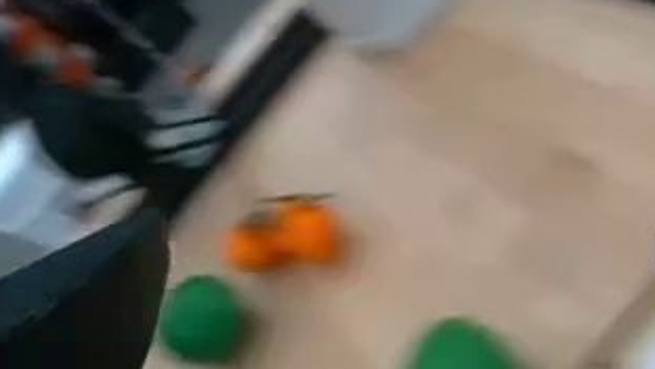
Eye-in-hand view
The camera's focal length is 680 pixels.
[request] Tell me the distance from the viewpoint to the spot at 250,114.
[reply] approximately 0.718 m
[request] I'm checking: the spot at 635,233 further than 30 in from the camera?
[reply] no
